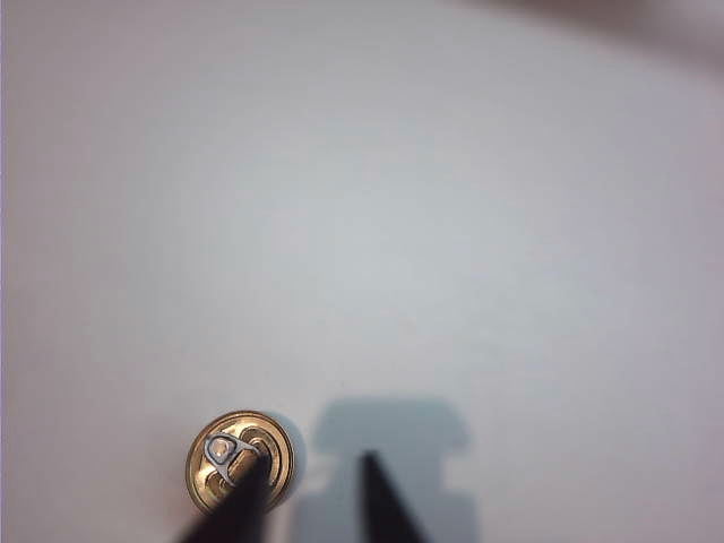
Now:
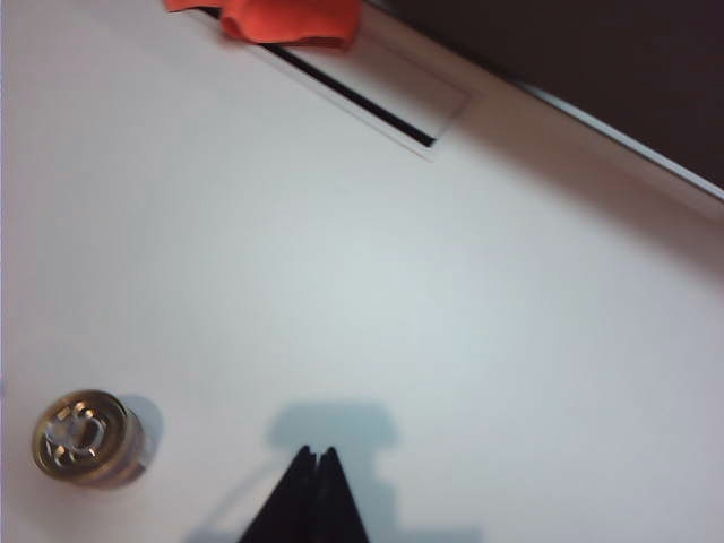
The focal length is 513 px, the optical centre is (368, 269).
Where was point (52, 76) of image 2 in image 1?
out of view
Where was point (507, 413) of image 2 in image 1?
[353, 170]
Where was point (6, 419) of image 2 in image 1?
out of view
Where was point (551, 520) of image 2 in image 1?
[409, 259]
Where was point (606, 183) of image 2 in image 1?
out of view
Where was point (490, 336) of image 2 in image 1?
[329, 103]
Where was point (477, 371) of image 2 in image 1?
[318, 138]
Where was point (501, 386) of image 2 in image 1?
[345, 147]
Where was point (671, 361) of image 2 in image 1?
[529, 95]
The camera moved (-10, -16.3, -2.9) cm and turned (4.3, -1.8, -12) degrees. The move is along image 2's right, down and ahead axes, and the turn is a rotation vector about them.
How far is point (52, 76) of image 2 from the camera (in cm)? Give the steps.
Same point in image 1: out of view, so can't triangulate
Estimated depth ≈ 51.4 cm
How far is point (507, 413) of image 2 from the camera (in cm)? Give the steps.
Same point in image 1: (353, 170)
Lens distortion: small
Without the rotation = (353, 170) rotated by (-4.3, 1.8, 12) degrees = (386, 210)
Parallax in y = 210 − 413 = -203 px
Pixels from centre = 210 − 269 = -59 px
Depth = (focal length × move down − pixels from centre × move ahead) ÷ parallax = (513 × (-16.3) − (-59) × (-2.9)) ÷ (-203) = (-8361.9 − 171.1) ÷ (-203) = -8533 ÷ (-203) = 42.0 cm
